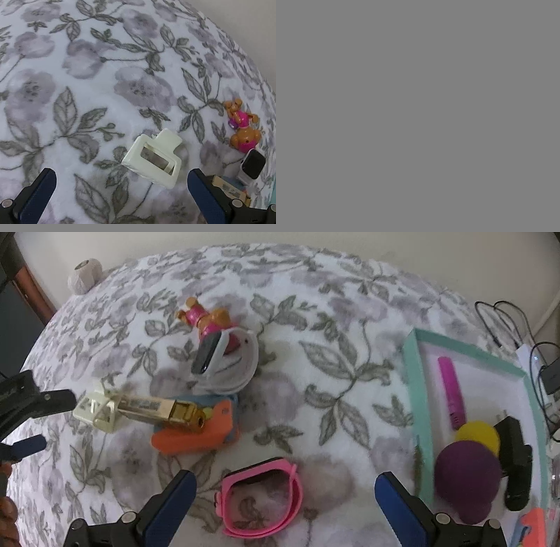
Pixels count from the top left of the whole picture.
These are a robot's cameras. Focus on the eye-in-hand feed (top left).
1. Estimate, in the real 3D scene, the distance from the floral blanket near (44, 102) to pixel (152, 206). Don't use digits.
Six inches
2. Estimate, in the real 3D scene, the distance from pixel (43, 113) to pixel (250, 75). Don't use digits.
Fifteen inches
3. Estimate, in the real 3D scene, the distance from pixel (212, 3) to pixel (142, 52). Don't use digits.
Eleven inches
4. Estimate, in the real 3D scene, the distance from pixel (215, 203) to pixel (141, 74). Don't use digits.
Six inches
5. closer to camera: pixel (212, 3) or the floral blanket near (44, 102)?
The floral blanket near (44, 102)
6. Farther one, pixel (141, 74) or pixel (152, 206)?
Pixel (141, 74)
